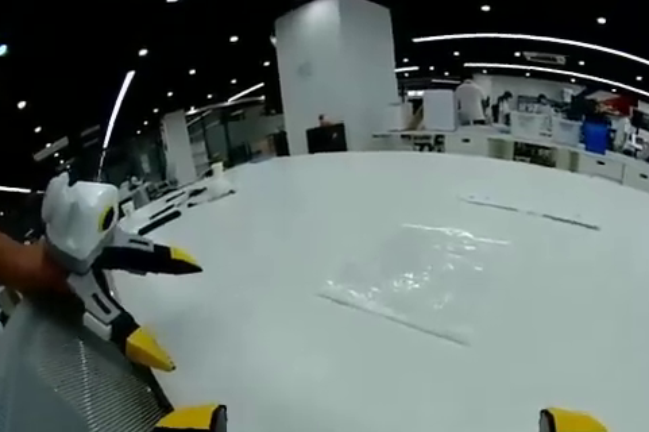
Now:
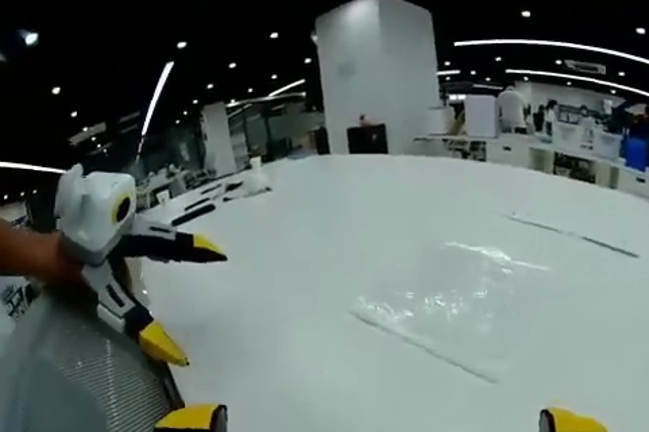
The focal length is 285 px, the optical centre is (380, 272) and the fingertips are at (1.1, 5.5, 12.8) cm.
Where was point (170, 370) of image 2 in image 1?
[154, 374]
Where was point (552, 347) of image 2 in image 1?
[519, 312]
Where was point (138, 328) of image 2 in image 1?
[125, 335]
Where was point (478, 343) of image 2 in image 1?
[446, 311]
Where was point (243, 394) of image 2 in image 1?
[226, 388]
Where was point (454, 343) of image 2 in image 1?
[422, 313]
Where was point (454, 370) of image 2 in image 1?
[423, 337]
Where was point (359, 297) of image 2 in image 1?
[327, 280]
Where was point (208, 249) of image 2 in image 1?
[184, 261]
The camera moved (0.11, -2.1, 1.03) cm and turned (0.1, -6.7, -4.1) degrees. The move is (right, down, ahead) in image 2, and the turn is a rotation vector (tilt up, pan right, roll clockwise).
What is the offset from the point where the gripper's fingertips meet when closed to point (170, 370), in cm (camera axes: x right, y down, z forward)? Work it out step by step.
Match in image 1: (154, 374)
Lens distortion: too large to triangulate
Depth by eye ≈ 23.2 cm
Right of the camera ≈ -22.5 cm
Down from the camera ≈ 10.6 cm
From the fingertips = (right, down, depth) - fingertips = (-22.5, 10.6, 23.2) - (1.1, 5.5, 12.8) = (-23.6, 5.1, 10.4) cm
Between the fingers? no
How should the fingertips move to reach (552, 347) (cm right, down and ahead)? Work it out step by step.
Match in image 1: (519, 312)
Lens distortion: too large to triangulate
Depth by eye ≈ 22.9 cm
Right of the camera ≈ 16.4 cm
Down from the camera ≈ 7.2 cm
From the fingertips = (right, down, depth) - fingertips = (16.4, 7.2, 22.9) - (1.1, 5.5, 12.8) = (15.3, 1.7, 10.1) cm
Between the fingers? no
